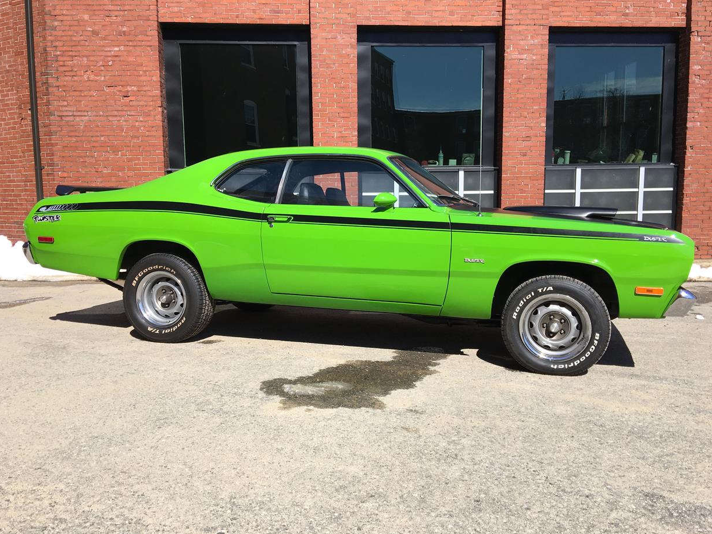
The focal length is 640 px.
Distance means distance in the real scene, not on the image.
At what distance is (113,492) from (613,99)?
10.7 metres

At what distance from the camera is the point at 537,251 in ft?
15.7

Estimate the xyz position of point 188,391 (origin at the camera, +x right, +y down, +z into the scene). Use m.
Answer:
(-1.14, 0.85, 4.33)

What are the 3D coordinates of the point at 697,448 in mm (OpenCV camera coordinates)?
(1848, 982, 3426)

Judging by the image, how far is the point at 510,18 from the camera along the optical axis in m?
10.5

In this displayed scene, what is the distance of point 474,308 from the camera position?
500cm

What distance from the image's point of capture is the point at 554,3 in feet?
34.5

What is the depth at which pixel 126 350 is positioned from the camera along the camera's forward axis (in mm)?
5480

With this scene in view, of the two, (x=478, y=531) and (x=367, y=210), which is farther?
(x=367, y=210)

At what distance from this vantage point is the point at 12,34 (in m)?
11.1

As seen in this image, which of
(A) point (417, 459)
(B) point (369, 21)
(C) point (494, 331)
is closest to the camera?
(A) point (417, 459)

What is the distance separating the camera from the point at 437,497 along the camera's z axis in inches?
113

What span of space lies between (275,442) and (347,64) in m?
8.37

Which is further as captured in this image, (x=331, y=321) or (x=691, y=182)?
(x=691, y=182)

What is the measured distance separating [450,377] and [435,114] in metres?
7.33

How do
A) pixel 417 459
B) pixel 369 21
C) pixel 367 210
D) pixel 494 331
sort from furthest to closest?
pixel 369 21
pixel 494 331
pixel 367 210
pixel 417 459

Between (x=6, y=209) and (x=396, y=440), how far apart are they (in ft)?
35.2

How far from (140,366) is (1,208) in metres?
8.58

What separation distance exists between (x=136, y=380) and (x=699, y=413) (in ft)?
12.4

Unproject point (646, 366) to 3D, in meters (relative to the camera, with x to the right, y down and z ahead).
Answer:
(2.33, 0.80, 5.09)

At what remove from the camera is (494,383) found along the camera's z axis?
4.58m

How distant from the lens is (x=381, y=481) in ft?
9.93
